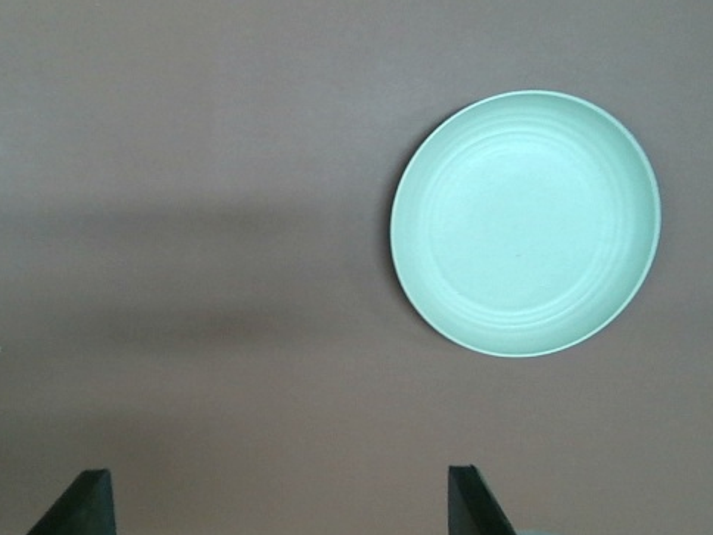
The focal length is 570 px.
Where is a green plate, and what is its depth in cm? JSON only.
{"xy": [526, 212], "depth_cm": 49.6}
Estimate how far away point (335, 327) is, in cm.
52.1
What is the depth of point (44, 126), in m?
0.494
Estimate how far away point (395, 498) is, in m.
0.550
